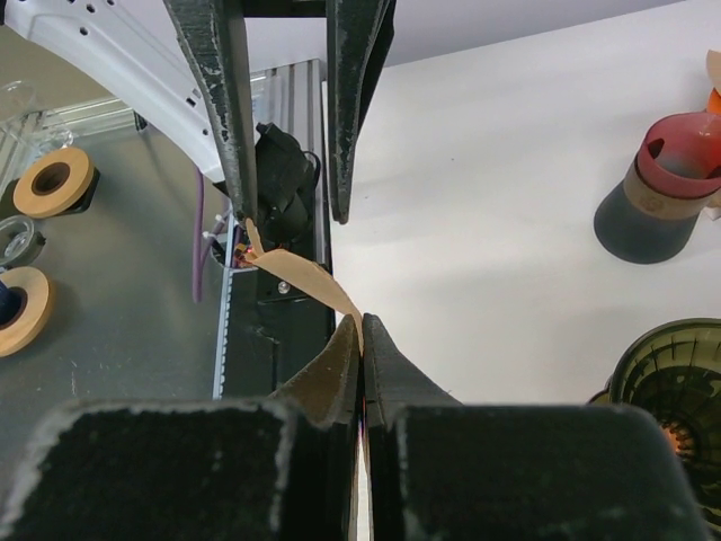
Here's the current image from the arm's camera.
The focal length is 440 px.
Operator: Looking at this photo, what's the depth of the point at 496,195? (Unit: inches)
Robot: 20.5
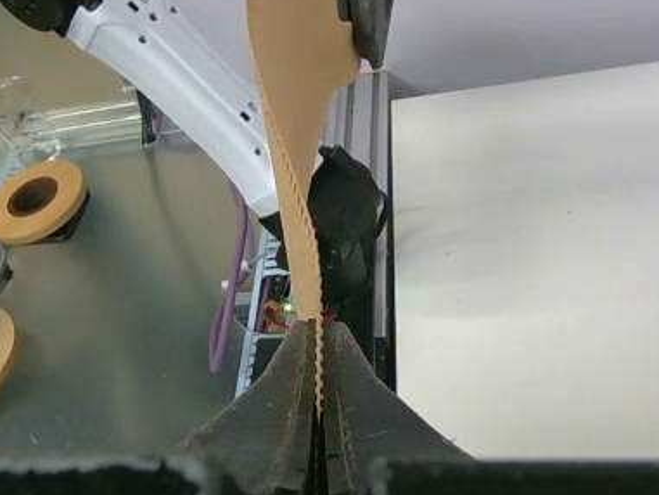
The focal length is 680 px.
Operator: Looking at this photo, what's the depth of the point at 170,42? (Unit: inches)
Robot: 18.3
